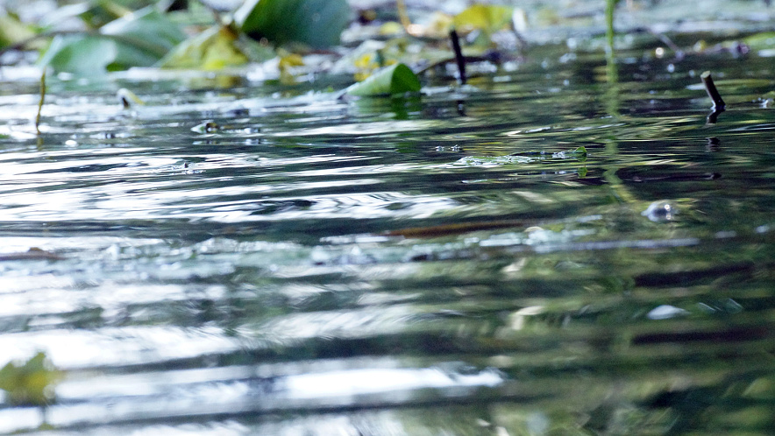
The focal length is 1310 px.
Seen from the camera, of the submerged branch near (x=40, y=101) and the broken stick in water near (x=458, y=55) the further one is the broken stick in water.
